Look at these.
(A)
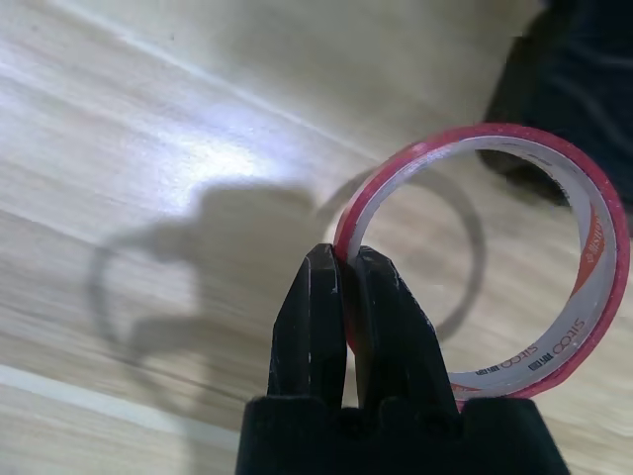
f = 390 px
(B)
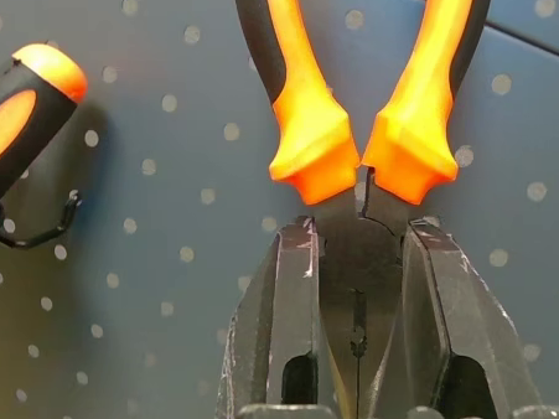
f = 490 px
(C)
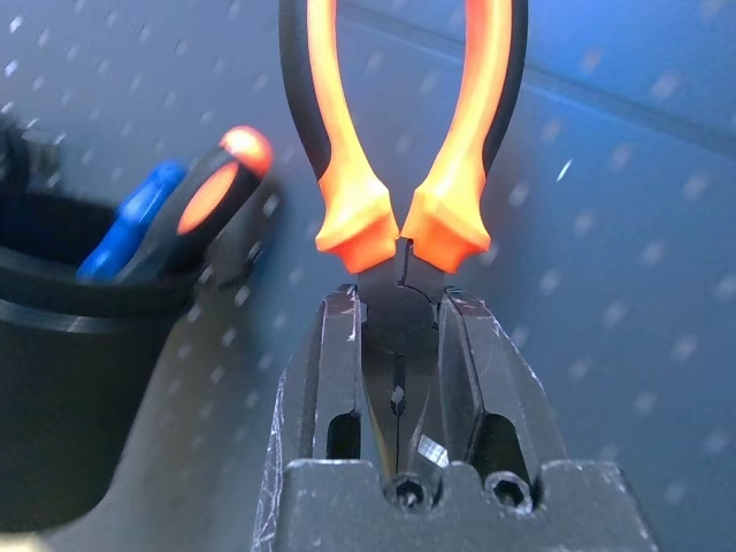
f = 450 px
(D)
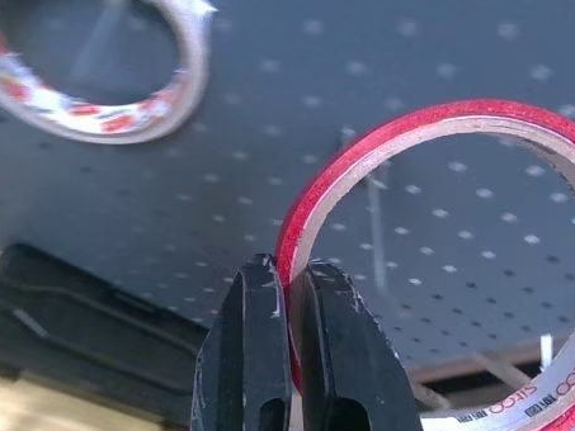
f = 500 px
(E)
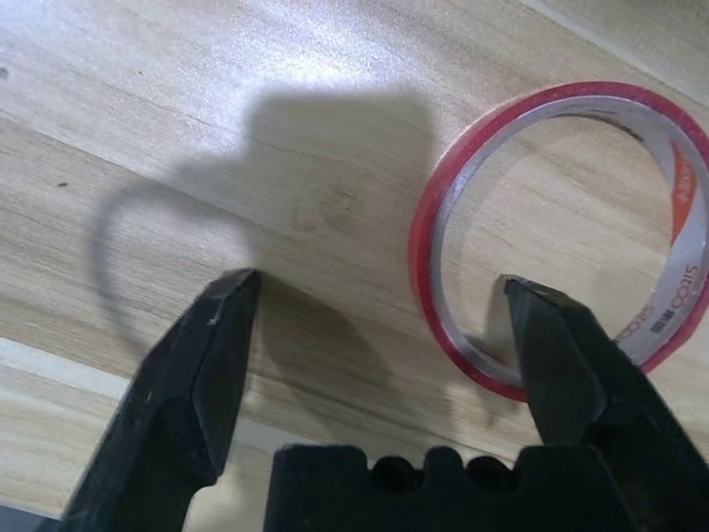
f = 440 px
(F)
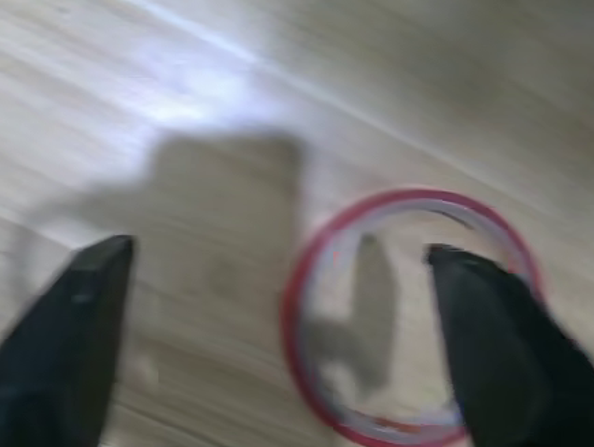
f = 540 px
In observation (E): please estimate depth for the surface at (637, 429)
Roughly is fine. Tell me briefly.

Its depth is about 3 inches.

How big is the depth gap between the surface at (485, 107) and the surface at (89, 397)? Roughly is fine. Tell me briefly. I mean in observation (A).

By about 1 inch.

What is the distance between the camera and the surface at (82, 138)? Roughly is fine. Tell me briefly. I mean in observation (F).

7 inches from the camera.

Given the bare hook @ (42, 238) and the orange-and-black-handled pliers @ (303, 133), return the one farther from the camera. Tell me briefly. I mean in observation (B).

That would be the bare hook.

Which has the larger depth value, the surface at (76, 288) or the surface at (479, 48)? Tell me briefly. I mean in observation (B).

Looks like the surface at (76, 288).

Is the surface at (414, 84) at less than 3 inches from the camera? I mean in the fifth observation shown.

no

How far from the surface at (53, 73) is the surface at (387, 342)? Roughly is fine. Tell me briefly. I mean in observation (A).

Roughly 6 inches.

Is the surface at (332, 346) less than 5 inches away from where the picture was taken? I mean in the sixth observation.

no

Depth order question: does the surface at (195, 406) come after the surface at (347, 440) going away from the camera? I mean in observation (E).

no

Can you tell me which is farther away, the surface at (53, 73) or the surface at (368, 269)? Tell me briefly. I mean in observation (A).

The surface at (53, 73), I'd say.

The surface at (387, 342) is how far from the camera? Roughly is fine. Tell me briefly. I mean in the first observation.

Depth: 3 inches.

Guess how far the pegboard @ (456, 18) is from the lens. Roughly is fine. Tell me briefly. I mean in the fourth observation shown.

8 inches from the camera.

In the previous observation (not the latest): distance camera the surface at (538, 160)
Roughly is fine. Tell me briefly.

It's roughly 5 inches from the lens.

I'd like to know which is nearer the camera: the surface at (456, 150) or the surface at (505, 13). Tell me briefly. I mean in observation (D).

The surface at (505, 13), by the look of it.

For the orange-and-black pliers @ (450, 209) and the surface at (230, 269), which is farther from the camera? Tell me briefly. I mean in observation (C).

The surface at (230, 269) is the more distant one.

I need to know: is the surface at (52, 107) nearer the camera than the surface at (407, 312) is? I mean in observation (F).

yes

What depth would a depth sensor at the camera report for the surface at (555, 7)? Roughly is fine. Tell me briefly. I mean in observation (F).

The surface at (555, 7) sits about 8 inches away.

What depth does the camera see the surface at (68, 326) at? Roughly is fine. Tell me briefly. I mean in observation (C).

The camera is 6 inches from the surface at (68, 326).

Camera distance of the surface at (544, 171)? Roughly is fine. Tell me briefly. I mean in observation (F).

Depth: 8 inches.

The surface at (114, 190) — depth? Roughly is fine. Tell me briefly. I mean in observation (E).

Somewhere near 5 inches.

